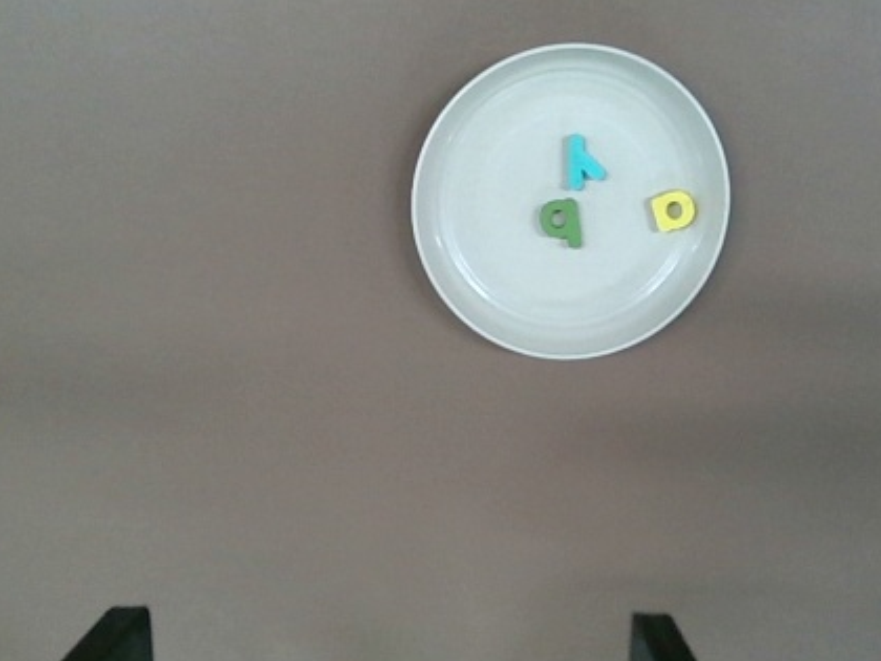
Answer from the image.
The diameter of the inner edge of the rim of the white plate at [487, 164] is 18.9 cm.
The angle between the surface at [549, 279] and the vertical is 89°.
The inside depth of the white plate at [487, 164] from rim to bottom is 1.9 cm.
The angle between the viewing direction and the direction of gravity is 18°.
